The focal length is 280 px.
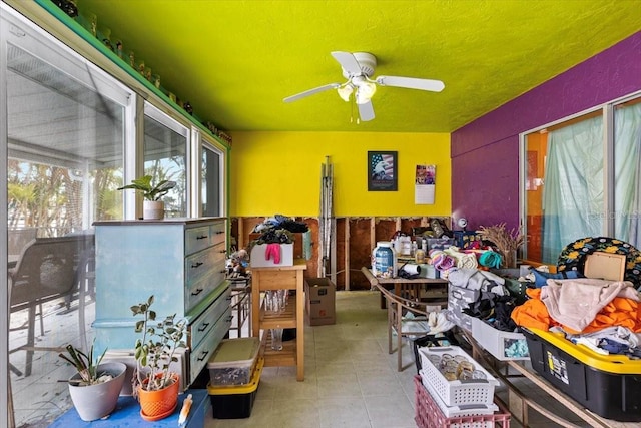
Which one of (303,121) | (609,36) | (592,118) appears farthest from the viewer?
(303,121)

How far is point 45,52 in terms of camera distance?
1.46 meters

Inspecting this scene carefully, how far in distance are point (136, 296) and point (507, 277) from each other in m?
2.79

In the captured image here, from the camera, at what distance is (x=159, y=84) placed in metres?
2.57

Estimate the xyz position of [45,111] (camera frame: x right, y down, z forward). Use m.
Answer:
(-1.43, -0.53, 1.47)

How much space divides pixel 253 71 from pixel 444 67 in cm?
175

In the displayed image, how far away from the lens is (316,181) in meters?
4.78

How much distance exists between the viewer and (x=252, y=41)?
84.4 inches

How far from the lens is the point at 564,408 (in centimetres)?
198

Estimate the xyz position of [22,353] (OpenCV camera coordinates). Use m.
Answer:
(-1.38, 0.65, 1.31)

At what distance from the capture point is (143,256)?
1547 millimetres

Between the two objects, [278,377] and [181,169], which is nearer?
[278,377]

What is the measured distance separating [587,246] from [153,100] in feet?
11.3

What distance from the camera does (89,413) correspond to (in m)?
1.27

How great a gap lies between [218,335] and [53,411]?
0.90 metres

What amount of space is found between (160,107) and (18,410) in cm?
221

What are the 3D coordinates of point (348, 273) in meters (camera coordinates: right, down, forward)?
(0.47, 1.01, 4.83)

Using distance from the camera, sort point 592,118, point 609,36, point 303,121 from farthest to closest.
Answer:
point 303,121, point 592,118, point 609,36

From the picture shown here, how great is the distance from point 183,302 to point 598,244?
8.66 feet

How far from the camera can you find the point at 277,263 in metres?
2.17

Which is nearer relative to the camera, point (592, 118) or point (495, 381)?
point (495, 381)

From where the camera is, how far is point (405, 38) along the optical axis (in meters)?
2.12

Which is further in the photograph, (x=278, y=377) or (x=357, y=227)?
(x=357, y=227)
